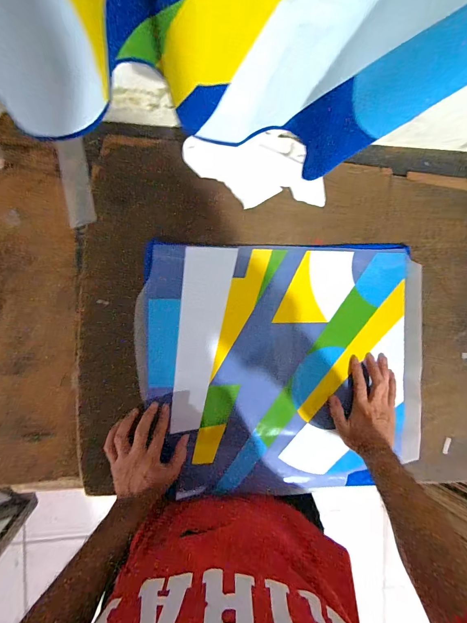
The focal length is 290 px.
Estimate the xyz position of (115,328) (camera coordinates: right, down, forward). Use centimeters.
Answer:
(-20.0, 2.8, 49.3)

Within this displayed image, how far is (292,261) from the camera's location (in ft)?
1.750

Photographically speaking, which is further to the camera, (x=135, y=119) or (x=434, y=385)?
(x=434, y=385)

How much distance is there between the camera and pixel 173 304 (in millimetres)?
510

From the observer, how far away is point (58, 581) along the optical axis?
38.2 cm

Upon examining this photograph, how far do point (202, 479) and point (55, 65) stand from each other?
0.572m

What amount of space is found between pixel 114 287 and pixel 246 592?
0.423 metres

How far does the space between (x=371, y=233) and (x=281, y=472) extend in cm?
48.1

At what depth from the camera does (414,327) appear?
1.934 ft

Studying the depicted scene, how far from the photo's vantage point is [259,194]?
20.61 inches

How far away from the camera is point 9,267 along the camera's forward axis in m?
0.467

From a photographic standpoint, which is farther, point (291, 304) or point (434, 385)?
point (434, 385)

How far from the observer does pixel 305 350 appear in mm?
553

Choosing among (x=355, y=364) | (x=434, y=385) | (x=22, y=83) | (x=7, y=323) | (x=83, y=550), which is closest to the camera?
(x=22, y=83)

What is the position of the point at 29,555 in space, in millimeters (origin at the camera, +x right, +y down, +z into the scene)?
(-819, 975, 1185)

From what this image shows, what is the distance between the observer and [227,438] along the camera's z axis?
0.532m

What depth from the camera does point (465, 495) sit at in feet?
2.810

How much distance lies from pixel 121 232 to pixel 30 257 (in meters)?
0.153

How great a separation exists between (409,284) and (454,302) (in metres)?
0.112

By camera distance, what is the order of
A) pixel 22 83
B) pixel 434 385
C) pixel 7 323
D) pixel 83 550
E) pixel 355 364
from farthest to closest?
1. pixel 434 385
2. pixel 355 364
3. pixel 7 323
4. pixel 83 550
5. pixel 22 83

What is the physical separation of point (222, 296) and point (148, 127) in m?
0.316

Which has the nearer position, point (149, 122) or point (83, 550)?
point (83, 550)

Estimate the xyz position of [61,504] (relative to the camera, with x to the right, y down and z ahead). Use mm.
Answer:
(-757, 844, 1295)
